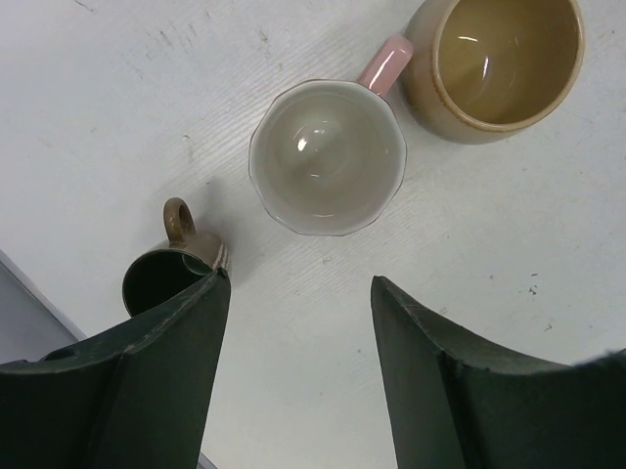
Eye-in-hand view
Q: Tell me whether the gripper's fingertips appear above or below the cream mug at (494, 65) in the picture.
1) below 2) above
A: 1
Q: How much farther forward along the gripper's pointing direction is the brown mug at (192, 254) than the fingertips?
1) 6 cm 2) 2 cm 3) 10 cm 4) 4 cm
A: 1
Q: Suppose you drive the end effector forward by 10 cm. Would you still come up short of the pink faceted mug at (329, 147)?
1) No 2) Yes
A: 2
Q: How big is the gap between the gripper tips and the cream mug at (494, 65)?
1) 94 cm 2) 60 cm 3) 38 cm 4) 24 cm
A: 4
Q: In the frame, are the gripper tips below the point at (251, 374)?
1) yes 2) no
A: 2
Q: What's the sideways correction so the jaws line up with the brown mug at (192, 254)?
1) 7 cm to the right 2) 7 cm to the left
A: 2
